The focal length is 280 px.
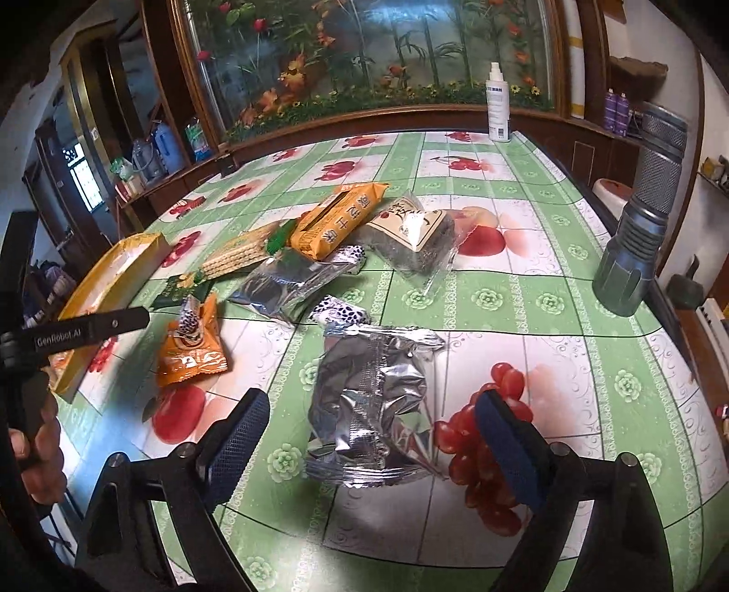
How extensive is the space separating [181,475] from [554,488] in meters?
0.099

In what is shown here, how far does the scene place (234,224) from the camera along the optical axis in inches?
13.93

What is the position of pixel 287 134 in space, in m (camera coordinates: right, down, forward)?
(-0.409, -0.876, 1.119)

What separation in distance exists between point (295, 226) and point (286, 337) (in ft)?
0.376

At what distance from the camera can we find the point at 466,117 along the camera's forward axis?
0.942 m

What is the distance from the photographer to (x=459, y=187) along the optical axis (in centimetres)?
30.8

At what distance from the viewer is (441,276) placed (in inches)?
8.15

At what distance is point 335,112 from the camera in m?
1.088

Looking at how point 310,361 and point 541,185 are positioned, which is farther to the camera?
point 541,185

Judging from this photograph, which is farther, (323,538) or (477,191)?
(477,191)

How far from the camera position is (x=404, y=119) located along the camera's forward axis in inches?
39.55

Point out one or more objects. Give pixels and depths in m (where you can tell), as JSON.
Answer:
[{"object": "crumpled silver bag", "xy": [374, 401], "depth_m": 0.127}, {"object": "grey flashlight", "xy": [643, 218]}]

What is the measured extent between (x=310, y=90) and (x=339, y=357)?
142.5 centimetres

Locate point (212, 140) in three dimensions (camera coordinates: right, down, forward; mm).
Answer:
(-900, -980, 1169)

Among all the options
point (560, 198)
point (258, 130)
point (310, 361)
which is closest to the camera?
point (310, 361)

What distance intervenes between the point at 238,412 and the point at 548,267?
233mm

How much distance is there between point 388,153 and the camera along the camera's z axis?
445 mm

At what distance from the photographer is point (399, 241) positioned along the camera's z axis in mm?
198
